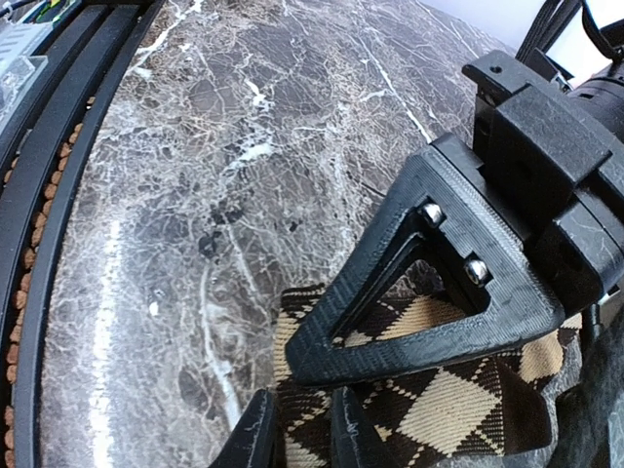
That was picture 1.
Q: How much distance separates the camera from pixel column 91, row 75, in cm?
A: 15.7 centimeters
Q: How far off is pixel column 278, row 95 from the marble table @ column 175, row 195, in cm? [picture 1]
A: 9.5 centimeters
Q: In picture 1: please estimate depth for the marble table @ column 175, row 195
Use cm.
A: 13.6 centimeters
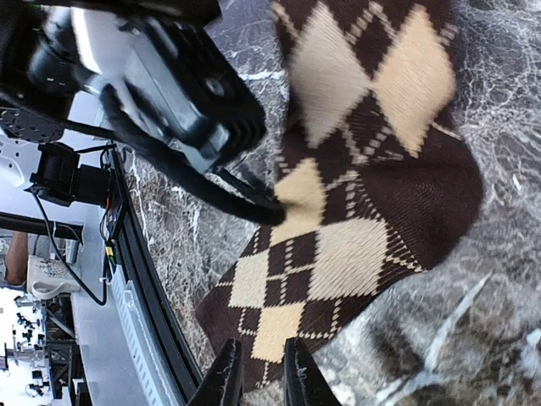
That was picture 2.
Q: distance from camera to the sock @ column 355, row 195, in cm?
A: 13.3 centimeters
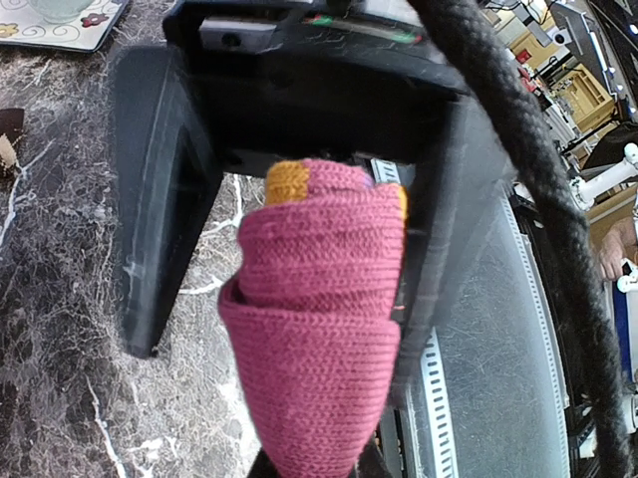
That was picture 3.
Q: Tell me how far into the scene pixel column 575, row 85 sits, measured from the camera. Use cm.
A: 391.5 centimeters
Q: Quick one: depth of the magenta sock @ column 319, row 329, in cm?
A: 5.9 centimeters
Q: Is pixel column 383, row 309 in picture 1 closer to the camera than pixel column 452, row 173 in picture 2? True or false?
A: false
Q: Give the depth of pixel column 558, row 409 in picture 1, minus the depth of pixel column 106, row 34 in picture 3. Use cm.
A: -18.0 centimeters
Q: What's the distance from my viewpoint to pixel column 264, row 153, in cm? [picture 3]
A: 11.6 centimeters
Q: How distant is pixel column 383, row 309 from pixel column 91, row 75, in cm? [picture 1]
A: 20.5 centimeters
